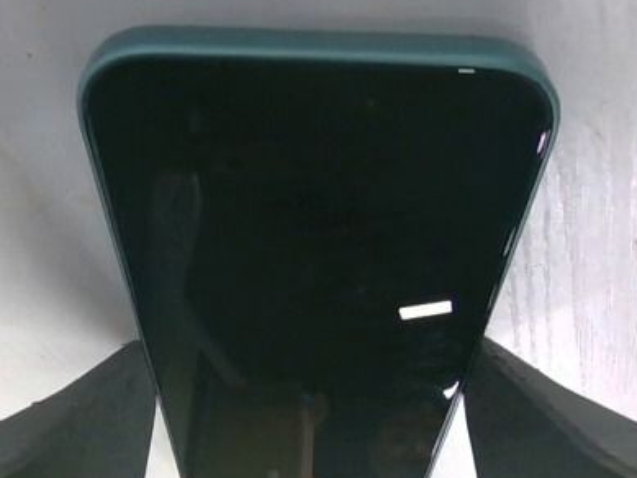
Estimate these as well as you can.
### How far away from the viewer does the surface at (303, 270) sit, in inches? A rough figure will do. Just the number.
5

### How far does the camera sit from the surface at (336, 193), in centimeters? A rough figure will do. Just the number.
11

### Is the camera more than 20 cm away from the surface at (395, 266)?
no

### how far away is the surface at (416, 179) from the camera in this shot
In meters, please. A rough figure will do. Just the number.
0.10

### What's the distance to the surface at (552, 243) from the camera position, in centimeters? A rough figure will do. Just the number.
12

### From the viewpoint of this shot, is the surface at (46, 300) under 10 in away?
yes

